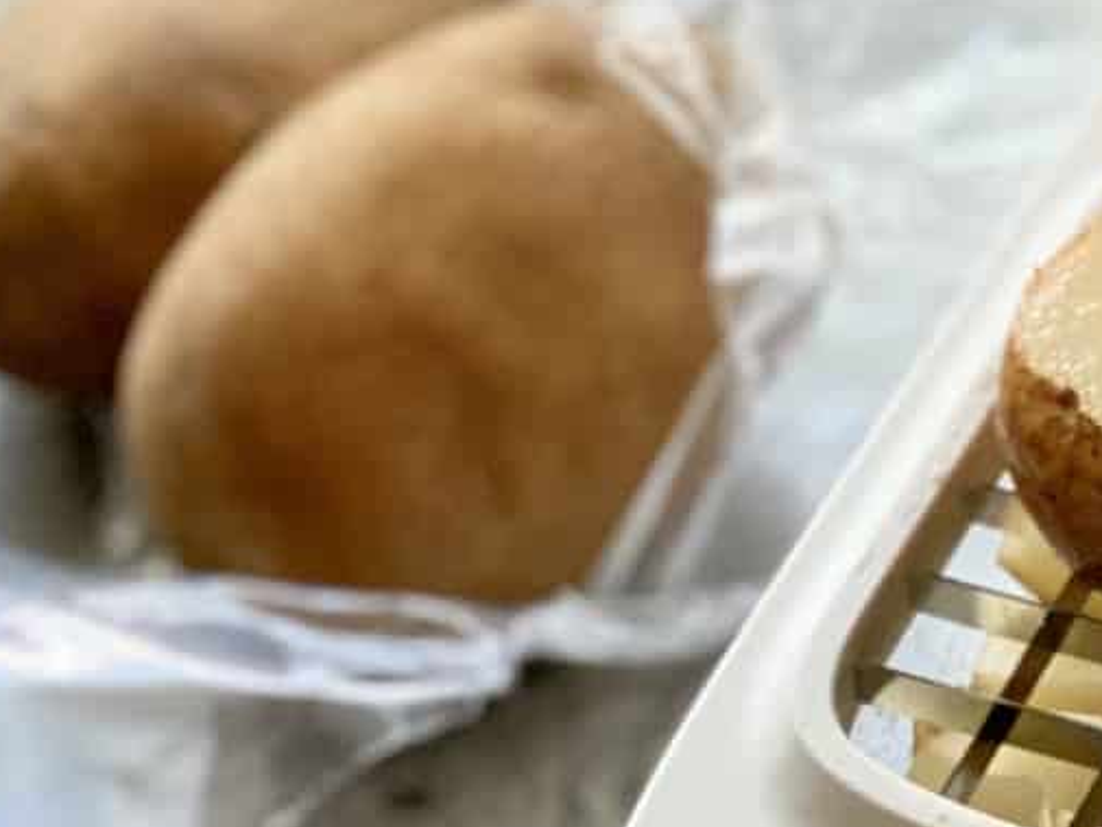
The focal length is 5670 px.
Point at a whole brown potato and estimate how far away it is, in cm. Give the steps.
Location: (428, 321)
Edge pixels: (184, 559), (647, 112)
Size in the image = √((647 - 184)² + (559 - 112)²) = 644 px
Real size ≈ 7.3 cm
Depth = focal length · real size / size in the image = 5670 · 7.3 / 644 = 64.3 cm
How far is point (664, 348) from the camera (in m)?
0.66
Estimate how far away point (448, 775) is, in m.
0.64
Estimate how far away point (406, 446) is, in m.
0.64
